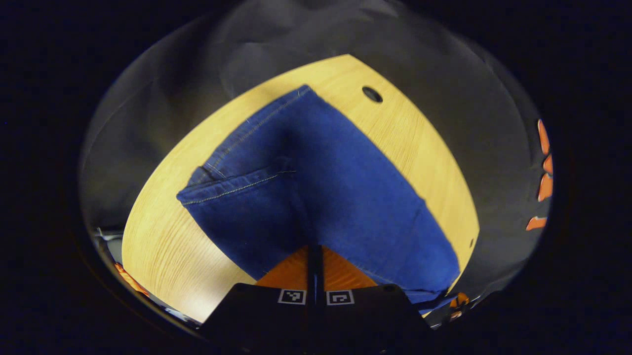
From where the picture was taken, the stitched cuff hem at (231,187) is about 15.8 cm away.
The distance between the camera and pixel (306,230) comes out to 18.3 cm.
The vector from pixel (416,182) to the stitched cuff hem at (231,187) has a length of 34.9 cm.
In camera coordinates, pixel (285,276) has a depth of 7.8 cm.
Pixel (416,182) sits deeper in the scene than pixel (407,275), by 8.4 cm.
The distance between the camera and pixel (301,110) comes out to 21.8 cm.
